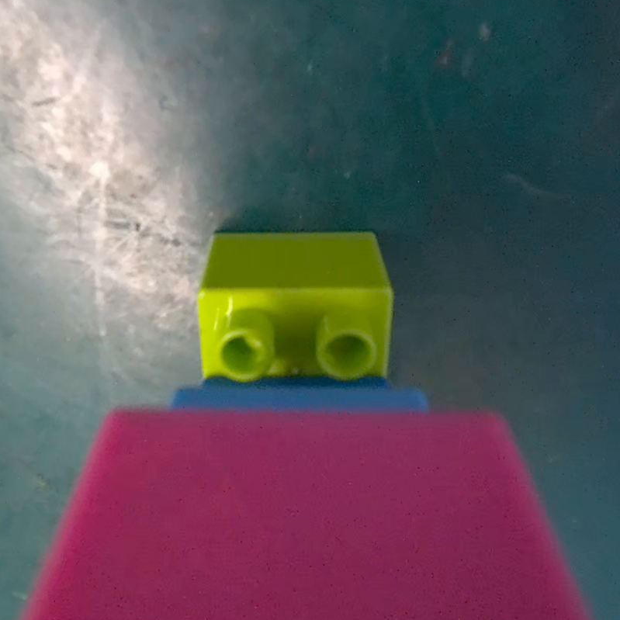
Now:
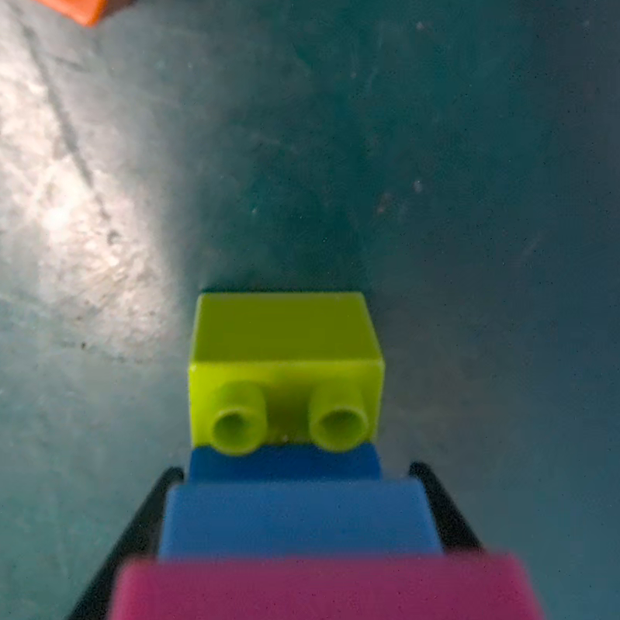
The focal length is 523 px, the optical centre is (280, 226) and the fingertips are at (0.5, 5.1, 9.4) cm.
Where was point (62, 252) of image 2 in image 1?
[114, 121]
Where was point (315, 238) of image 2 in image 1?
[375, 97]
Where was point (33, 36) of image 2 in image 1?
out of view
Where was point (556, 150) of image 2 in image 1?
out of view
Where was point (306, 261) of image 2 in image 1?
[366, 123]
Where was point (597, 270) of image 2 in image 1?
out of view
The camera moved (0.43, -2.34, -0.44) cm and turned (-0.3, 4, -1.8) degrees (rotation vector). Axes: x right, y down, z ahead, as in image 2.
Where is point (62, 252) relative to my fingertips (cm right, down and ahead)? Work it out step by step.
Match in image 1: (114, 121)
Lens distortion: small
With the camera's turn undone = (114, 121) rotated by (0.3, -4, 1.8) degrees = (76, 110)
Shift in y = 110 − 252 = -142 px
Pixels from centre = 110 − 226 = -116 px
Depth = (focal length × move down − pixels from centre × move ahead) / shift = (523 × (-2.34) − (-116) × (-0.44)) / (-142) = (-1223.82 − 51.04) / (-142) = -1274.86 / (-142) = 9.0 cm
Right of the camera = (x − centre x) × depth / focal length = (62 − 280) × 9.0 / 523 = -3.8 cm
Down from the camera = (y − centre y) × depth / focal length = (252 − 226) × 9.0 / 523 = 0.4 cm
From the fingertips = (right, down, depth) − fingertips = (-3.8, 0.4, 9.0) − (0.5, 5.1, 9.4) = (-4.3, -4.7, -0.4) cm
Between the fingers? no
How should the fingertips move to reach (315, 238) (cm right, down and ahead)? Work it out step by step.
Match in image 1: (375, 97)
Lens distortion: small
With the camera's turn undone = (375, 97) rotated by (0.3, -4, 1.8) degrees = (342, 98)
Shift in y = 98 − 238 = -140 px
Pixels from centre = 98 − 226 = -128 px
Depth = (focal length × move down − pixels from centre × move ahead) / shift = (523 × (-2.34) − (-128) × (-0.44)) / (-140) = (-1223.82 − 56.32) / (-140) = -1280.14 / (-140) = 9.1 cm
Right of the camera = (x − centre x) × depth / focal length = (315 − 280) × 9.1 / 523 = 0.6 cm
Down from the camera = (y − centre y) × depth / focal length = (238 − 226) × 9.1 / 523 = 0.2 cm
From the fingertips = (right, down, depth) − fingertips = (0.6, 0.2, 9.1) − (0.5, 5.1, 9.4) = (0.1, -4.9, -0.3) cm
Between the fingers? no
